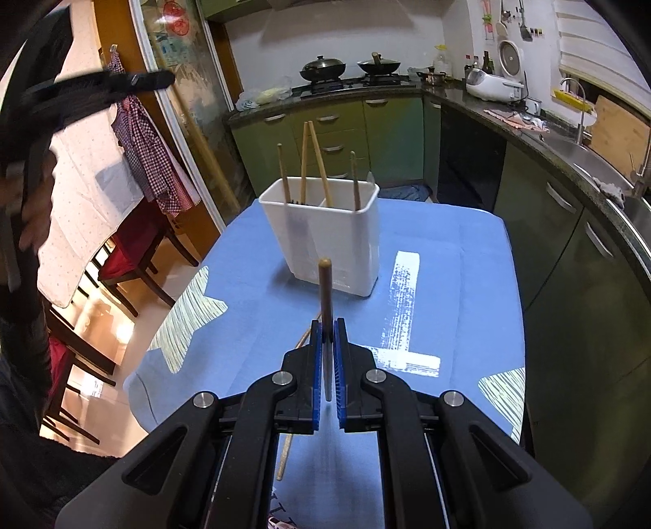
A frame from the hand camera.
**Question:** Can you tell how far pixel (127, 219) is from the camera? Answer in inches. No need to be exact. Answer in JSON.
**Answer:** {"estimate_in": 40}

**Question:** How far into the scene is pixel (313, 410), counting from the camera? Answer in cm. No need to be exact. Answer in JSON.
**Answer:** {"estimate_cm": 7}

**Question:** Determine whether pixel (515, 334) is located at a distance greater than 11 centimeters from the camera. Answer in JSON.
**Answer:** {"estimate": true}

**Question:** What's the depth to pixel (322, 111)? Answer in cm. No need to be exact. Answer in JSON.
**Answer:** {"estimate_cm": 135}

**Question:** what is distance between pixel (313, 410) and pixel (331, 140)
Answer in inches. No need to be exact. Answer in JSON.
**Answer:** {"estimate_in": 67}

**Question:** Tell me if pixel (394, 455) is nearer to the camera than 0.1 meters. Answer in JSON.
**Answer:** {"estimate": true}

